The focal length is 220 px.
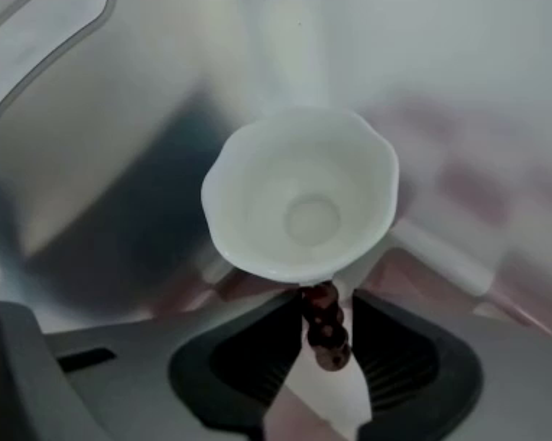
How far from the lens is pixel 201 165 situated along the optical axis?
15.1 cm

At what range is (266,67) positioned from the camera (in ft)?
0.39

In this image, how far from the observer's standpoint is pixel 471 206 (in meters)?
0.10

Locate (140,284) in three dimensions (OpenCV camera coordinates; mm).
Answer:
(-116, 56, 182)

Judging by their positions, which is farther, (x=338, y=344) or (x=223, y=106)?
(x=223, y=106)

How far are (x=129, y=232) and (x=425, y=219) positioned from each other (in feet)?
0.70

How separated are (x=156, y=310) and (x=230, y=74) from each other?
205 millimetres

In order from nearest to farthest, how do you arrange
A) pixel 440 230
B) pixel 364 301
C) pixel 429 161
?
pixel 364 301
pixel 429 161
pixel 440 230

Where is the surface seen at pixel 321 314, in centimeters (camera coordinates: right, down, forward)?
(2.1, 4.6, 10.4)

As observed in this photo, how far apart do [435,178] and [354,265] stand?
0.08m

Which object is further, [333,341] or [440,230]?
[440,230]

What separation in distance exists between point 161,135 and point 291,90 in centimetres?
9.1

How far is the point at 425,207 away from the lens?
0.13 meters

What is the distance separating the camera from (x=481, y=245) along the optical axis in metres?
0.11

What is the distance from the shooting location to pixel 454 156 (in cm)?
9.5

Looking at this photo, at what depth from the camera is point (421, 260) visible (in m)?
0.14

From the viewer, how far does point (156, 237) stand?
167 millimetres
